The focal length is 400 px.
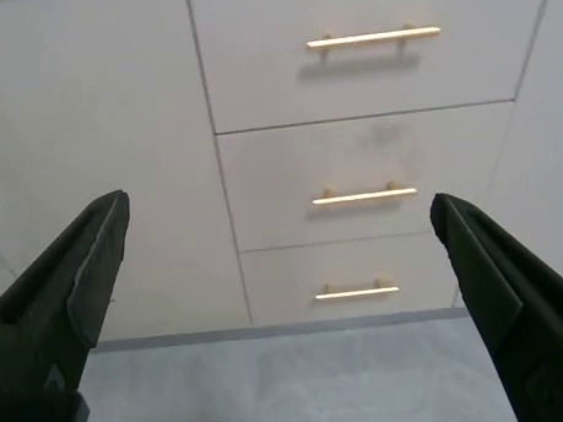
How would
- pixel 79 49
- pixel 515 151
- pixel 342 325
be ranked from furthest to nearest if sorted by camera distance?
pixel 342 325
pixel 515 151
pixel 79 49

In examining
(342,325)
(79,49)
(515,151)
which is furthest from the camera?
(342,325)

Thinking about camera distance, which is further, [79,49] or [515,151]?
[515,151]

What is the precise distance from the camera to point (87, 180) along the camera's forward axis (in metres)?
0.596

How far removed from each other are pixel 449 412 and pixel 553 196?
1.408 ft

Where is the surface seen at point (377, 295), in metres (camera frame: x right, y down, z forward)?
(0.203, 0.181, 0.877)

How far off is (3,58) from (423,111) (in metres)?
0.563

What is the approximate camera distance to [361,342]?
883 mm

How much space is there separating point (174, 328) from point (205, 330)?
0.227 ft

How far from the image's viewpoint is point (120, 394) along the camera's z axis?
79.8 centimetres

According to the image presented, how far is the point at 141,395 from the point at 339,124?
2.156ft

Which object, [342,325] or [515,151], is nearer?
[515,151]

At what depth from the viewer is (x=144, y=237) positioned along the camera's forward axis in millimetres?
686

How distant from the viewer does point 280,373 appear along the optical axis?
817mm

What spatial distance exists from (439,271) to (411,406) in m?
0.267

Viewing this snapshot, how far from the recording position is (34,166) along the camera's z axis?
567 millimetres

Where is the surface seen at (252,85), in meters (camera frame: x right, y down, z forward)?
(-0.041, -0.168, 0.534)

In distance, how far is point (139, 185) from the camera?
0.614m

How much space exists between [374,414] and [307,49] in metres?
0.638

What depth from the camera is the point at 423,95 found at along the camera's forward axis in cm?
58.0

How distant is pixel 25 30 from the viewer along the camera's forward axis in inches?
17.66

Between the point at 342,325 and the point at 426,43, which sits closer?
the point at 426,43

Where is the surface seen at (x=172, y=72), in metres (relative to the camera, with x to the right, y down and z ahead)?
(-0.142, -0.178, 0.507)
